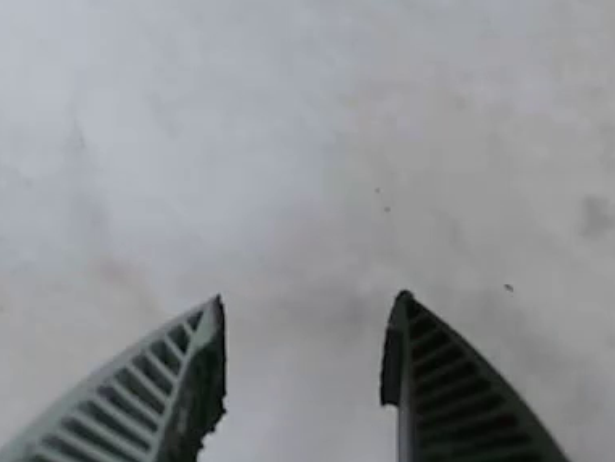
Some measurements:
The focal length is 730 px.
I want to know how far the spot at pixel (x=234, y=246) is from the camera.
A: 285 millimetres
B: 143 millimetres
B
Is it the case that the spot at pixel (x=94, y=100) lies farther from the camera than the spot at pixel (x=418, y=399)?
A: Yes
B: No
A
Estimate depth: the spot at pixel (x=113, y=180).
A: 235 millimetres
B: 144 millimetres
B
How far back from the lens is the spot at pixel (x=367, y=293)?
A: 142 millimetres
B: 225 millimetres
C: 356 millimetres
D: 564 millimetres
A
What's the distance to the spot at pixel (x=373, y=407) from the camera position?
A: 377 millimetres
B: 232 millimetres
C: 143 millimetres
C
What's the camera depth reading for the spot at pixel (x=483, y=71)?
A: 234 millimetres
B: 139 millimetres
B
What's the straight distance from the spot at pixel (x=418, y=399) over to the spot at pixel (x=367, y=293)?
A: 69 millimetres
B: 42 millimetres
B
